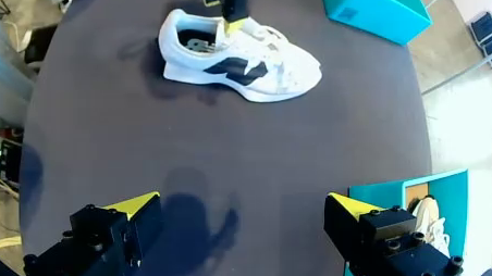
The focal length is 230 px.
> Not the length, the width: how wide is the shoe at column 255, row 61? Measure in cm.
11.6
